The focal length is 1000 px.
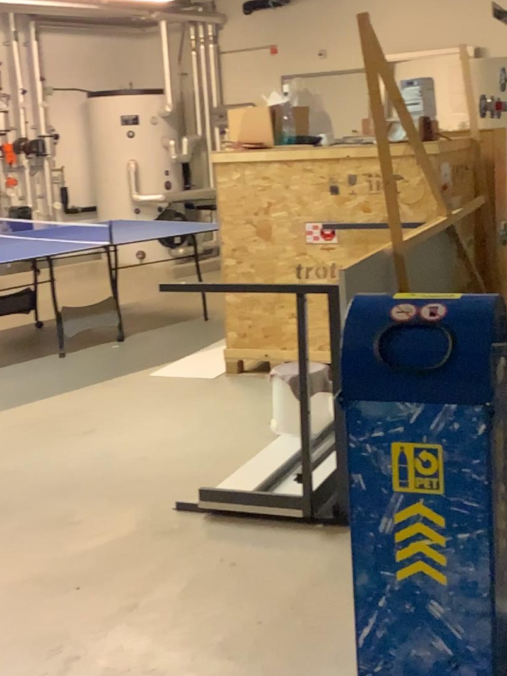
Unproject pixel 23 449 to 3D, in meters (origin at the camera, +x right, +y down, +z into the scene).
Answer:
(-1.09, 0.53, 4.92)

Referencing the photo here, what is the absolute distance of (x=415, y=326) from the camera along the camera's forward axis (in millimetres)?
2432

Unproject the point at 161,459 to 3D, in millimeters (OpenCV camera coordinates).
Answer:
(-423, 557, 4699)

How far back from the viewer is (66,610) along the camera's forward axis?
10.9 feet

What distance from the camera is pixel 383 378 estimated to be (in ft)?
8.08

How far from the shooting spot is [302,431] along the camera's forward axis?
4.33 metres

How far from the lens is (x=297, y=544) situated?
373 cm

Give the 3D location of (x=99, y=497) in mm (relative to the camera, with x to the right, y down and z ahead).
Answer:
(-639, 662, 4286)

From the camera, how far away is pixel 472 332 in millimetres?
2392

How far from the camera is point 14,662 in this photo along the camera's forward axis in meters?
3.02

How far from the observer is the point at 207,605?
3.29 metres

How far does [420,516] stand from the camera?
8.16 feet
